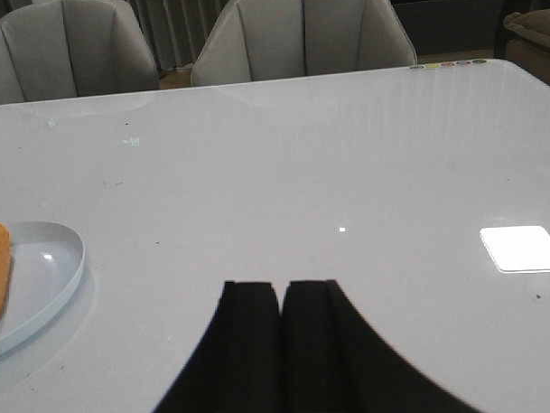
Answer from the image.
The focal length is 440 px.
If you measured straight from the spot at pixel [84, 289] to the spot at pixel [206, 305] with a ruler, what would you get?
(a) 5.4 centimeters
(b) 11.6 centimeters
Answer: (b) 11.6 centimeters
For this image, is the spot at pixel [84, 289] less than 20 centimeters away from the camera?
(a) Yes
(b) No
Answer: (b) No
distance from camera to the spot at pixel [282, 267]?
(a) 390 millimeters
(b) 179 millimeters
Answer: (a) 390 millimeters
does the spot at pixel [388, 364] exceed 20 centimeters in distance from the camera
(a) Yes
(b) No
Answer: (b) No
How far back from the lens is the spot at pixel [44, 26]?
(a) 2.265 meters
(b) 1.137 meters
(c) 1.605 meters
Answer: (b) 1.137 meters
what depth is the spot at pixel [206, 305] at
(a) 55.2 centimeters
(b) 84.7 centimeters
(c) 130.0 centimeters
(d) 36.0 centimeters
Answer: (d) 36.0 centimeters
